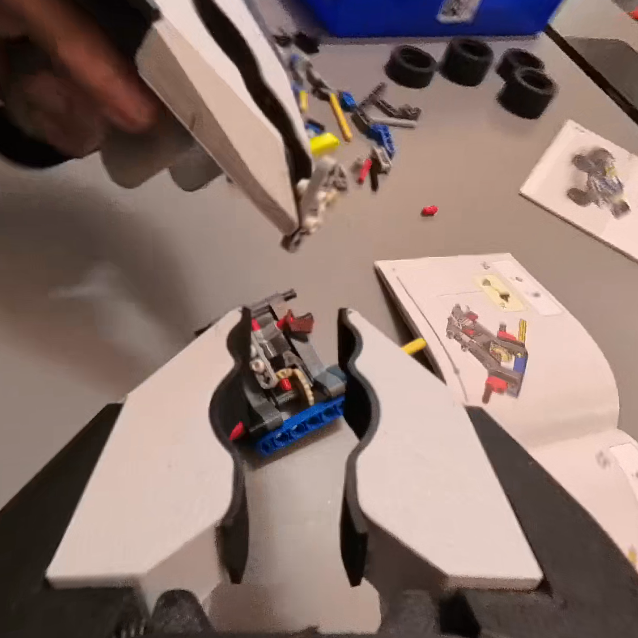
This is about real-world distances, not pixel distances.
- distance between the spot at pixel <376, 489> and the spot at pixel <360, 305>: 0.201 m.
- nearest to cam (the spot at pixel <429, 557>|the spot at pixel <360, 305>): The spot at pixel <429, 557>.
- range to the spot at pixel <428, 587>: 0.062 m.
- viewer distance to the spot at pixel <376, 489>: 0.074 m.
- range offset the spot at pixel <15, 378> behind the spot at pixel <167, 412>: 0.112 m.
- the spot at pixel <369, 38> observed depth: 0.463 m.
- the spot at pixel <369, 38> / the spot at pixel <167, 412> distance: 0.475 m.
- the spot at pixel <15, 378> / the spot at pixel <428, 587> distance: 0.208 m.
